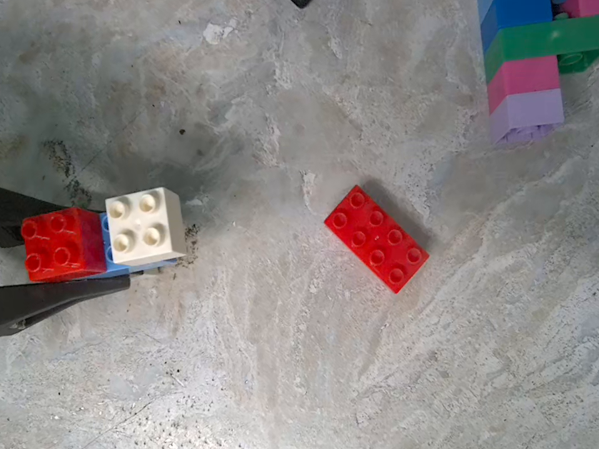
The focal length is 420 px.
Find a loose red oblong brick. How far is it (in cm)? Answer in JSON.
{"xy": [377, 238], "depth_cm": 26.5}
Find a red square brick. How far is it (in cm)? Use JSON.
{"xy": [62, 244], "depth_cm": 22.5}
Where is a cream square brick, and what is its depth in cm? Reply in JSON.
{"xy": [143, 225], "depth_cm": 23.0}
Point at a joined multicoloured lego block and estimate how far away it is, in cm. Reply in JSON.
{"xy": [524, 41], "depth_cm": 25.1}
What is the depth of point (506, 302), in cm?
27.6
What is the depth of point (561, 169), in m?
0.277
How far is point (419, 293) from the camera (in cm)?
28.1
